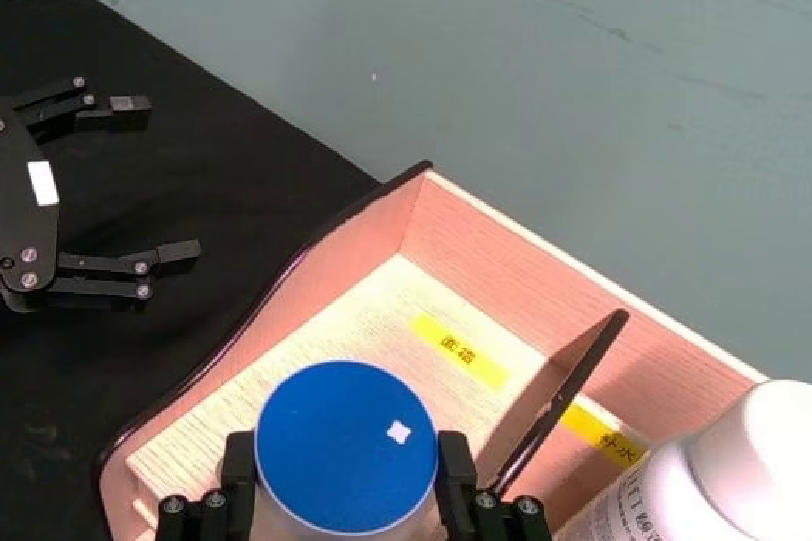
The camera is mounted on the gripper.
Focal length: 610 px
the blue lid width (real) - 0.05 meters
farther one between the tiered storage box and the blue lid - The tiered storage box
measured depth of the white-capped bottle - 0.16 meters
